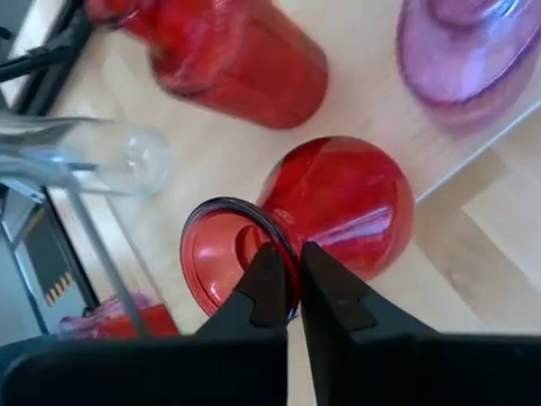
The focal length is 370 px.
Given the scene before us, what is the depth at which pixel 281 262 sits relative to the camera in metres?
0.091

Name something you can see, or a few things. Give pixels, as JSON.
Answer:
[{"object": "round red vase", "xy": [345, 209]}]

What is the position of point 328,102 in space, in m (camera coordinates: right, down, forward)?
(0.034, -0.059, 0.216)

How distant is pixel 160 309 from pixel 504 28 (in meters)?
0.261

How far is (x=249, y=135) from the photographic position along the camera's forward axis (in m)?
0.244

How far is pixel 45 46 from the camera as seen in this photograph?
21.88 inches

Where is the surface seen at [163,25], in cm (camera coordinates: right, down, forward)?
(-3.9, -6.5, 13.0)

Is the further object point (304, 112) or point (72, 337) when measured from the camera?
point (72, 337)

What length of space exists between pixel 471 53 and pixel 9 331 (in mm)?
3044

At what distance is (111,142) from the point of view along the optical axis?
24.7 centimetres

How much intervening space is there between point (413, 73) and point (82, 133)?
0.656 ft

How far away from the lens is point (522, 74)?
169 mm

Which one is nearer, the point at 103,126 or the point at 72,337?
the point at 103,126

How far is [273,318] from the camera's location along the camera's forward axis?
2.52 inches

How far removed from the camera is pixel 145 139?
0.890ft

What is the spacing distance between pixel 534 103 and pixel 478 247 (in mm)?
170

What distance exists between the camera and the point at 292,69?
173 mm

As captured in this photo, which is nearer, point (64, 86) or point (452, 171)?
point (452, 171)
